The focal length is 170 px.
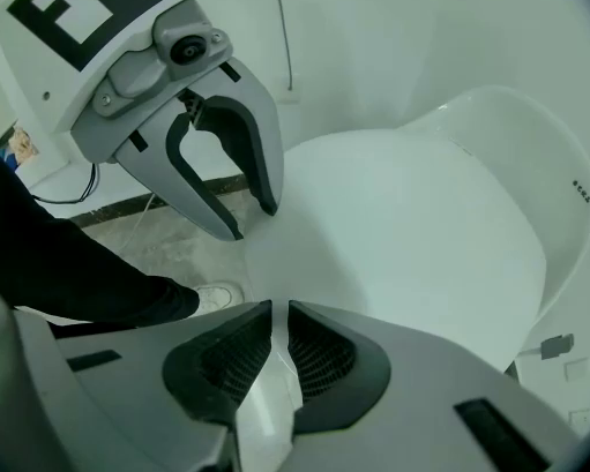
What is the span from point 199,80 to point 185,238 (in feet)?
2.017

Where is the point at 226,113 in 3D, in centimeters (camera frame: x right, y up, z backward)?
(-4.3, 7.8, -9.1)

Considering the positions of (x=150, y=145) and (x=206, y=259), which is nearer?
(x=150, y=145)

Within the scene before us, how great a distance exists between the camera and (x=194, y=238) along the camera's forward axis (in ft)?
1.881

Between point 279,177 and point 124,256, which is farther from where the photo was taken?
point 124,256

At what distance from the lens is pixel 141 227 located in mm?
546

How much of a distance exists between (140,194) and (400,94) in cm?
112.9

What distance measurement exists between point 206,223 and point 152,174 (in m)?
0.043

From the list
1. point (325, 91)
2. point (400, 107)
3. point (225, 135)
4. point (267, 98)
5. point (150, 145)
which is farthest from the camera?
point (400, 107)

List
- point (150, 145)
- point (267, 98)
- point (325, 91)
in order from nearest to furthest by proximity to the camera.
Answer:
point (150, 145) → point (267, 98) → point (325, 91)

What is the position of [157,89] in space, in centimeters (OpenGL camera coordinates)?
(-6.8, 7.2, -5.4)

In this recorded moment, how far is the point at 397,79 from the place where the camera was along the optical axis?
0.463 metres

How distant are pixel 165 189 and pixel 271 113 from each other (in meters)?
0.083

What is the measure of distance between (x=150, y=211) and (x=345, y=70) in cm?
90.1

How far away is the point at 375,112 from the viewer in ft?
1.914

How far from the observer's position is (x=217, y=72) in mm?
69

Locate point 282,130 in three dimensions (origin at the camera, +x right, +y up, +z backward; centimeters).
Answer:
(-4.2, 37.9, -56.3)

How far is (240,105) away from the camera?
0.280 ft

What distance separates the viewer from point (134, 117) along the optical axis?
0.055 m

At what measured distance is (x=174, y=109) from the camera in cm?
6.7

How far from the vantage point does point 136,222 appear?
0.552m

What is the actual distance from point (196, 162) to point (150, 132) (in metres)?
0.575

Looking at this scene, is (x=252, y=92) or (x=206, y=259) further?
(x=206, y=259)
